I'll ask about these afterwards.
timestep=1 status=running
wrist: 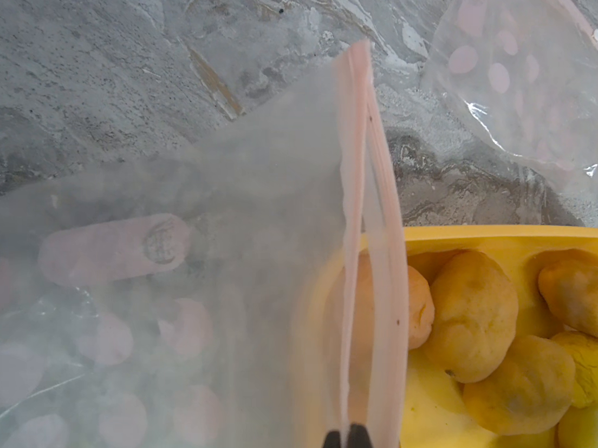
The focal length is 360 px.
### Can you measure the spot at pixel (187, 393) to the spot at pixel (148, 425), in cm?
2.4 centimeters

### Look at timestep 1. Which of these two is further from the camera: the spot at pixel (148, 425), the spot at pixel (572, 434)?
the spot at pixel (572, 434)

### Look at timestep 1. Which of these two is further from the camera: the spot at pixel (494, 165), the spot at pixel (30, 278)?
the spot at pixel (494, 165)

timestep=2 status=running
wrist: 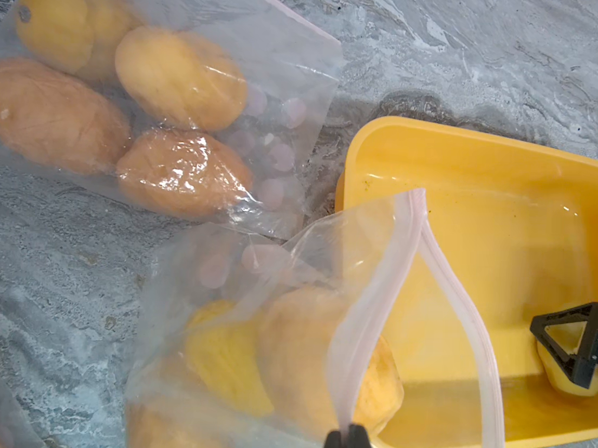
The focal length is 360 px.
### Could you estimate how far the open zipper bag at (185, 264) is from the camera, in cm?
28.7 centimeters

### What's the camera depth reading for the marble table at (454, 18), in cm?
43.0 centimeters

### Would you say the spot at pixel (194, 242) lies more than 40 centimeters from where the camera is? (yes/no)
no

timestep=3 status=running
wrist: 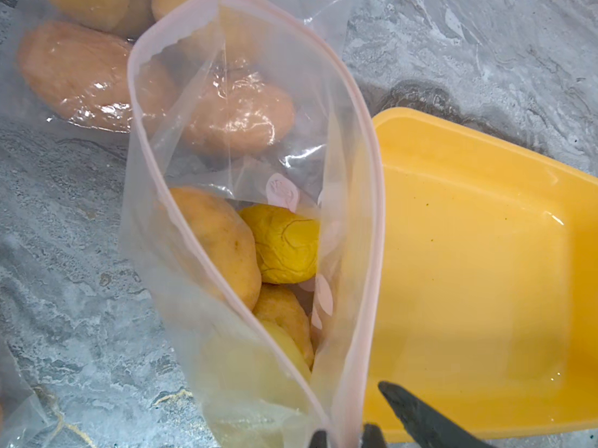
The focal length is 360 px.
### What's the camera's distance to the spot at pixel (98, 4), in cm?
24.5 centimeters

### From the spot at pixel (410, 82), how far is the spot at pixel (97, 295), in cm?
34.0 centimeters

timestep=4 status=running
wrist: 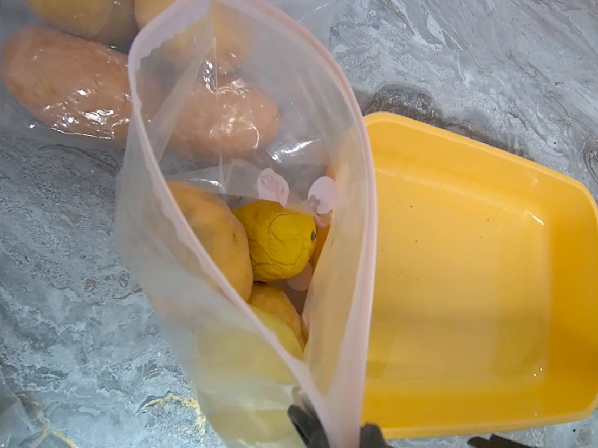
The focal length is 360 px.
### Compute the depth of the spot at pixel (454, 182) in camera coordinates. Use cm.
39.5 centimeters

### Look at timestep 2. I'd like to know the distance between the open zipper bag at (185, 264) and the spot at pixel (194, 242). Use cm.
1.7 centimeters

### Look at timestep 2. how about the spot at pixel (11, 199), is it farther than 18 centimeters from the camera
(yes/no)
yes

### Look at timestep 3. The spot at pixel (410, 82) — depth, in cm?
38.4 centimeters

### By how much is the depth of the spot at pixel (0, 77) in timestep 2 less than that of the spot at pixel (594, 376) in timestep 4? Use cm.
11.6 centimeters

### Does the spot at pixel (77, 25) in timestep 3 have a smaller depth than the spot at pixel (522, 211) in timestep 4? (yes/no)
yes

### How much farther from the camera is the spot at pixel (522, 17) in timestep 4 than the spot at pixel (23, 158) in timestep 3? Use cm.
21.2 centimeters

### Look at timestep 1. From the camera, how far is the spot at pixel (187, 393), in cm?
21.7 centimeters

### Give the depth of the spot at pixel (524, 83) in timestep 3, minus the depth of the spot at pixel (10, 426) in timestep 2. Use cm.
20.0 centimeters

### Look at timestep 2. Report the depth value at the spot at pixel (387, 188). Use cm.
35.3 centimeters

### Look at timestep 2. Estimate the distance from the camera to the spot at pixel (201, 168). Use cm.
26.9 centimeters

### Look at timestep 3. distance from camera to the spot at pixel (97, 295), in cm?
27.8 centimeters

